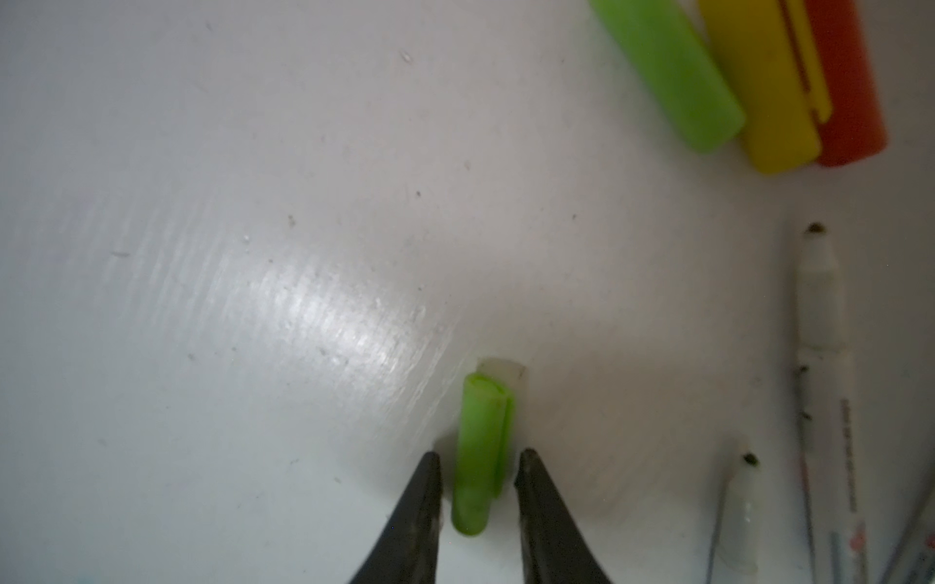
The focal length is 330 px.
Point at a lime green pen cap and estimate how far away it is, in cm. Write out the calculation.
Position in the image: (485, 427)
Edge pixels: (473, 535), (490, 378)
Span in the image = sqrt((490 - 473)**2 + (535 - 378)**2) = 158 px
Actual span ~ 4.3 cm
Distance from the camera = focal length * actual span / span in the image = 330 * 4.3 / 158 = 9.0 cm
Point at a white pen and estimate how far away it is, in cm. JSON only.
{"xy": [826, 361], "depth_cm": 8.2}
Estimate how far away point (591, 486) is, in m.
0.10
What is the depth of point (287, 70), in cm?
7.7
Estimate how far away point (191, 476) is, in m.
0.10
